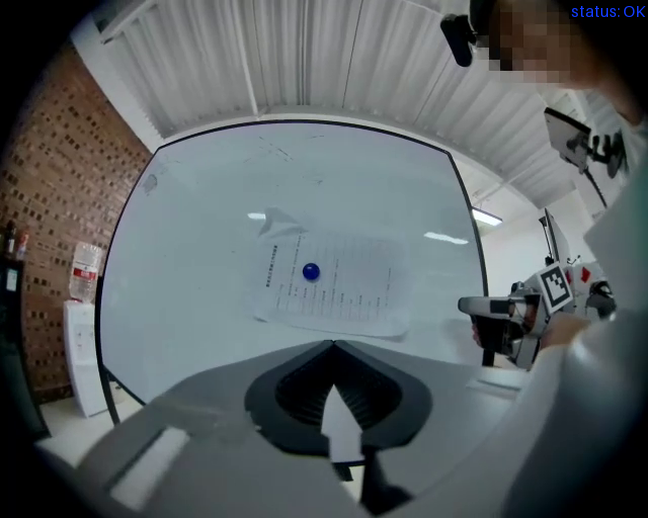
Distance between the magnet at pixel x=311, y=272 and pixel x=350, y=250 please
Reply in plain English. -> In the real scene, the magnet at pixel x=311, y=272 and pixel x=350, y=250 are separated by 0.081m, point to point.
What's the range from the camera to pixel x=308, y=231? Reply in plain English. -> Relative to the camera, pixel x=308, y=231 sits at a depth of 0.274m.
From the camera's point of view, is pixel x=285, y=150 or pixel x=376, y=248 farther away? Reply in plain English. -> Out of pixel x=376, y=248 and pixel x=285, y=150, the one further from the camera is pixel x=285, y=150.
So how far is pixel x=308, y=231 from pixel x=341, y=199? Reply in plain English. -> A straight line from pixel x=308, y=231 to pixel x=341, y=199 would be 0.097m long.
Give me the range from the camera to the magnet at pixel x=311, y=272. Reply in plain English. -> Relative to the camera, the magnet at pixel x=311, y=272 sits at a depth of 0.253m.
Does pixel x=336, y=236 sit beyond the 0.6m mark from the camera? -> no
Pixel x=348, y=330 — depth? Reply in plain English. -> In camera coordinates, pixel x=348, y=330 has a depth of 0.237m.
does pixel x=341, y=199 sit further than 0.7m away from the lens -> no
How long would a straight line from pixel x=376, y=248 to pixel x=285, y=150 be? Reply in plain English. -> Taking depth into account, pixel x=376, y=248 and pixel x=285, y=150 are 0.318m apart.
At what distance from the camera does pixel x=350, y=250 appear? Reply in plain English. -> The distance between the lens and pixel x=350, y=250 is 0.271m.
